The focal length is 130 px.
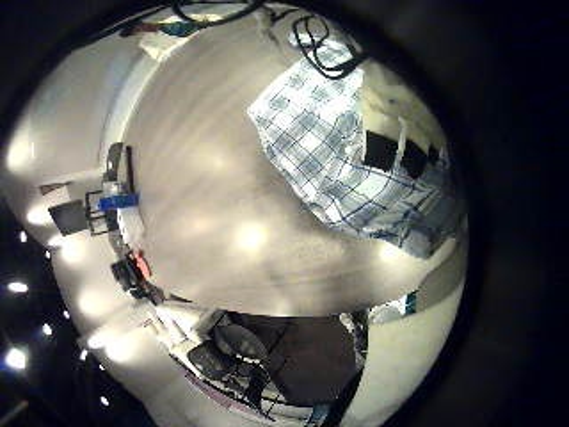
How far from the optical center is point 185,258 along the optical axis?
471 mm

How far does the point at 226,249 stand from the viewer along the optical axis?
0.344 metres

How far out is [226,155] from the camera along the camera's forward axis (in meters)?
0.271

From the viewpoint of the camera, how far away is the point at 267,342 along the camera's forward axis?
1.400 m

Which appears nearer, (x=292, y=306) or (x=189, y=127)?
(x=292, y=306)

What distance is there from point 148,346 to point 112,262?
291.0 centimetres

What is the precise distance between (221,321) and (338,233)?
5.379 feet

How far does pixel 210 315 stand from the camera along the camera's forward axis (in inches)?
53.03

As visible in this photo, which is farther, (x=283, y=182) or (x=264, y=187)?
(x=264, y=187)

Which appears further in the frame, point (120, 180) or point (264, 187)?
point (120, 180)

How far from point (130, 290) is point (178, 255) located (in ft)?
14.285

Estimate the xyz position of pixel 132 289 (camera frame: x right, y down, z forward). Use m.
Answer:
(-2.973, 1.572, 3.252)

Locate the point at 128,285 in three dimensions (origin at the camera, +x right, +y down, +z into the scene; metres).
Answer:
(-2.887, 1.373, 3.027)

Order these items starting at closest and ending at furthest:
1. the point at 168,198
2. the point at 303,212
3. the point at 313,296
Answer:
the point at 303,212 < the point at 313,296 < the point at 168,198

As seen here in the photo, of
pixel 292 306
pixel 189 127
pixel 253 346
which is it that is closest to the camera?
pixel 292 306

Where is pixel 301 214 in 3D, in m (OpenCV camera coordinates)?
(0.125, -0.040, 0.220)

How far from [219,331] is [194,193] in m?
1.301

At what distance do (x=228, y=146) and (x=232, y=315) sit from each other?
1.860 meters

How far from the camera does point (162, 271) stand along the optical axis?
2.126ft

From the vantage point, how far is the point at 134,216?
618 mm

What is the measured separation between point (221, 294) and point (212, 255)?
0.137 meters

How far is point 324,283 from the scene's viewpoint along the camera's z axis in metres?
0.222

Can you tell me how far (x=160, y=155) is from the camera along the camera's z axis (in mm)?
413
